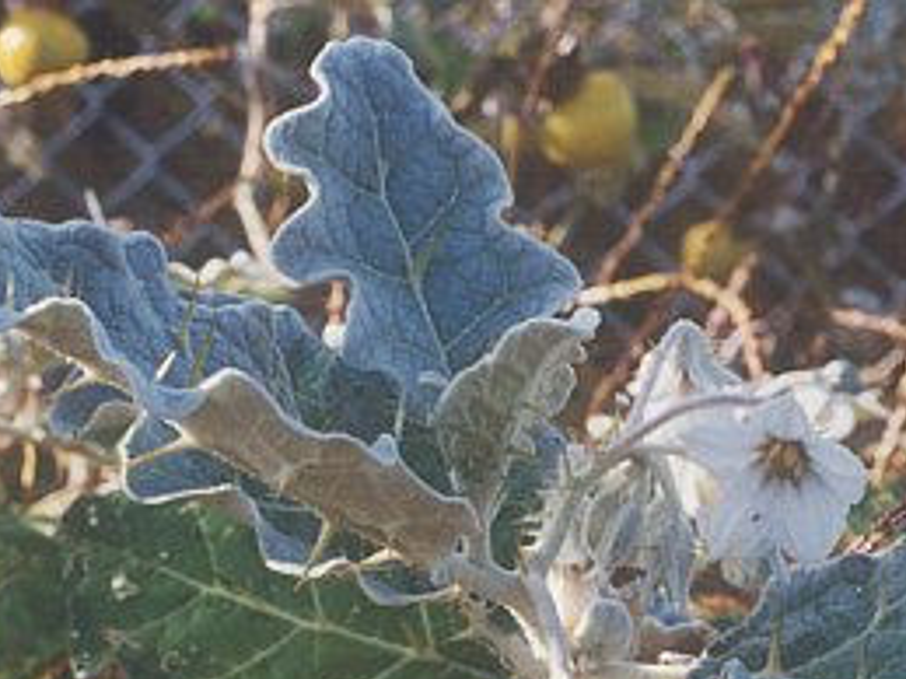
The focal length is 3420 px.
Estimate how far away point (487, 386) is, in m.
0.660
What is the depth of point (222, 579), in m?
0.790
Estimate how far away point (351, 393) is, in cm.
70.0
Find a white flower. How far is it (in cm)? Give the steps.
Pixel: (771, 484)
Edges: (680, 425), (841, 530)
Apparent size = √((841 − 680)² + (530 − 425)²) = 192 px
Actual size ≈ 3.8 cm
Distance from the camera = focal length × actual size ÷ apparent size = 3420 × 3.8 ÷ 192 = 67.7 cm
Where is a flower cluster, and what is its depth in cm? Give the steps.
Pixel: (750, 453)
Edges: (655, 348), (830, 547)
Apparent size = √((830 − 655)² + (547 − 348)²) = 265 px
Actual size ≈ 5.3 cm
Distance from the camera = focal length × actual size ÷ apparent size = 3420 × 5.3 ÷ 265 = 68.4 cm
